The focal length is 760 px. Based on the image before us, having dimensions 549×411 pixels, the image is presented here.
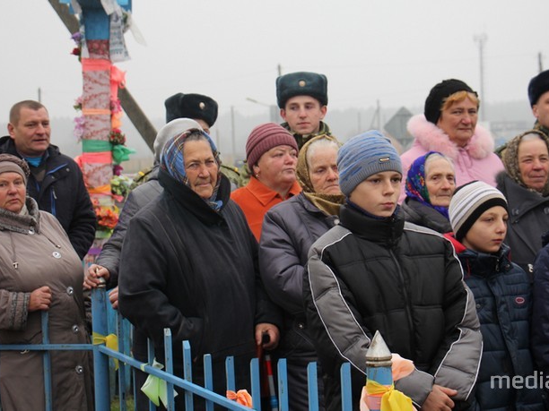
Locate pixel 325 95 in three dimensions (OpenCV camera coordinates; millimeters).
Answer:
(351, -764, 5276)

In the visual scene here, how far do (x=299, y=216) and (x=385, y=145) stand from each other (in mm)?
753

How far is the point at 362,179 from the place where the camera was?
312cm

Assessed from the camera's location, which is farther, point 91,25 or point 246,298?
point 91,25

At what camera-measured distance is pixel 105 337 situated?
3.85 meters

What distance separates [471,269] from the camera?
11.3ft

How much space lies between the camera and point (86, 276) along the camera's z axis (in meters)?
3.93

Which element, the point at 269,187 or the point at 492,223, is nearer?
the point at 492,223

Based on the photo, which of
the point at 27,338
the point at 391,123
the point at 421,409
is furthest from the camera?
the point at 391,123

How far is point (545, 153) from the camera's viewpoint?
4.42 meters

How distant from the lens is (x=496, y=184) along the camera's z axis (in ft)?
15.3

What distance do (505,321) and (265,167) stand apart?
1.64 metres

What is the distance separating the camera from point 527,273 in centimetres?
382

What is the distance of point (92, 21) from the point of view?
674 cm

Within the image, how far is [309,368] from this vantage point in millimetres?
2339

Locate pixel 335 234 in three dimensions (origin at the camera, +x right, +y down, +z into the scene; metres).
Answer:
(0.25, 0.12, 3.10)

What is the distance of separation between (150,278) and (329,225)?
95 cm

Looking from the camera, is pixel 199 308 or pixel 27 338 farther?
pixel 27 338

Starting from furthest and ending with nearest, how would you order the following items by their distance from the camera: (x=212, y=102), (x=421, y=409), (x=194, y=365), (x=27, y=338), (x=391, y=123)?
(x=391, y=123) > (x=212, y=102) > (x=27, y=338) > (x=194, y=365) > (x=421, y=409)

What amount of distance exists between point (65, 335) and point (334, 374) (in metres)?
1.91

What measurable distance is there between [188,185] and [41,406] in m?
1.58

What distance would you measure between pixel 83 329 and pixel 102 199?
272 centimetres

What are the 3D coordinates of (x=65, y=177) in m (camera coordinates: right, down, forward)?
(-1.49, -0.20, 5.50)
